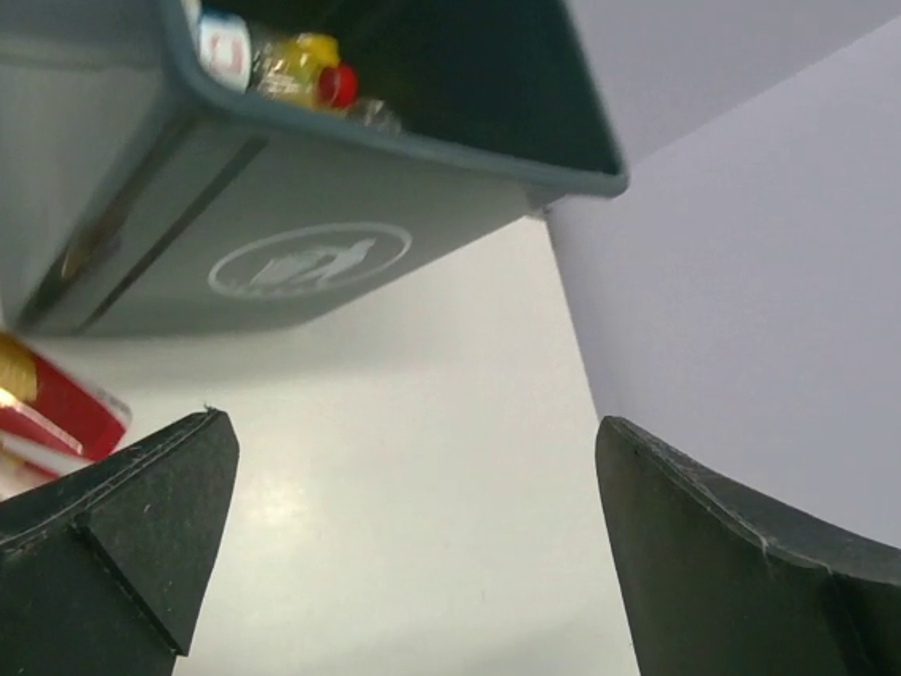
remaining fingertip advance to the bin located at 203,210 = 7.0 in.
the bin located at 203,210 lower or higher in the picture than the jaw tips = Higher.
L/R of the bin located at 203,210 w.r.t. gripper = Left.
